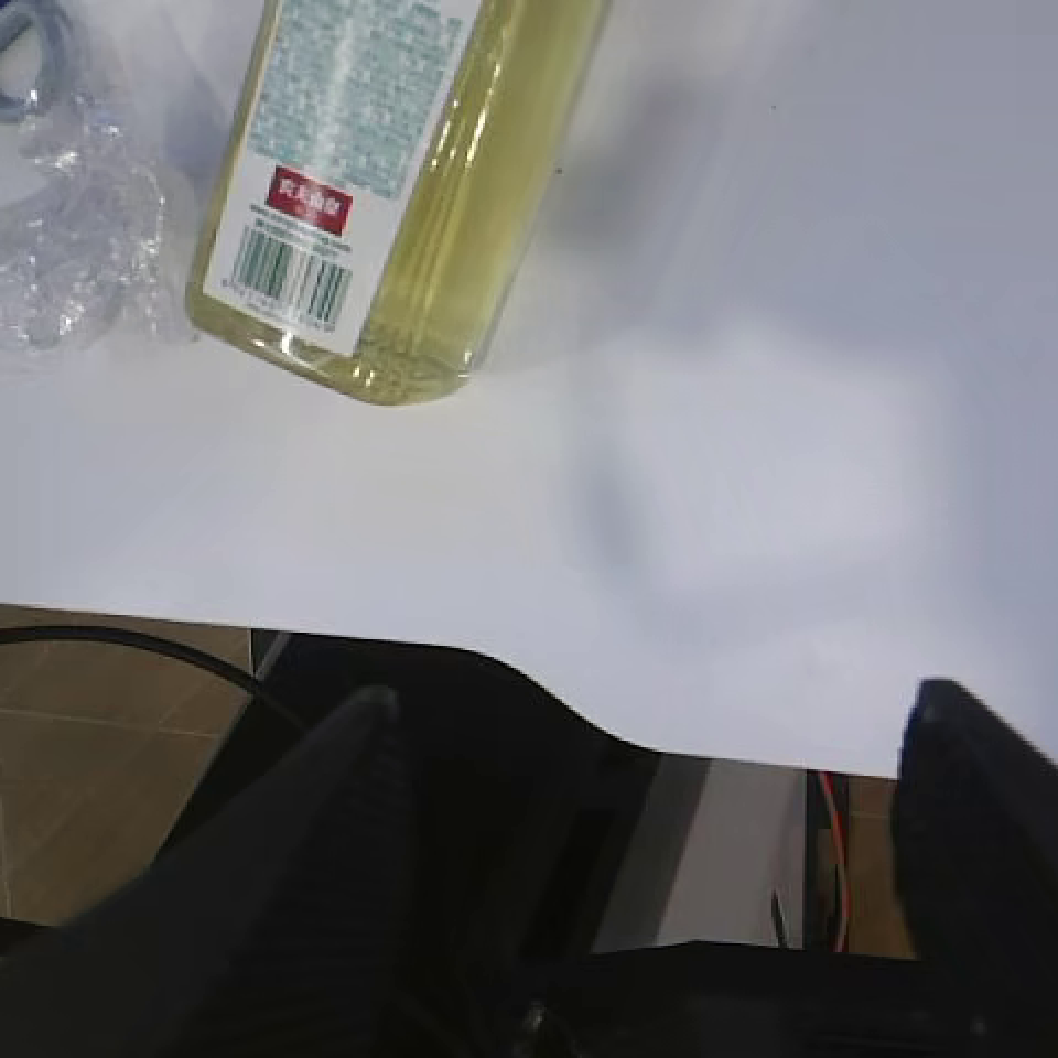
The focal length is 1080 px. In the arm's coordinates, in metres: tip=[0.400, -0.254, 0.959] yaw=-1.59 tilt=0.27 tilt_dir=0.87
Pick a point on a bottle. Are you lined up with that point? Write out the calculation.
Bottle: at (400, 155)
Spot straight below the gripper: (769, 420)
Error right in the picture: about -0.073 m
Error up in the picture: about 0.064 m
Picture right, in the arm's axes = (cos(yaw), sin(yaw)) = (cos(-1.59), sin(-1.59)) = (-0.019, -1.000)
Picture up, in the arm's axes = (-sin(yaw), cos(yaw)) = (1.000, -0.019)
Move = error right * picture right + error up * picture up = -0.073 * (-0.019, -1.000) + 0.064 * (1.000, -0.019) = (0.065, 0.072) m
Target = tip + move = (0.400, -0.254) + (0.065, 0.072) = (0.465, -0.182) m
Distance to move = sqrt(0.065^2 + 0.072^2) = 0.097 m
Lined up (within 0.02 m)? 0.097 >= 0.02, so no
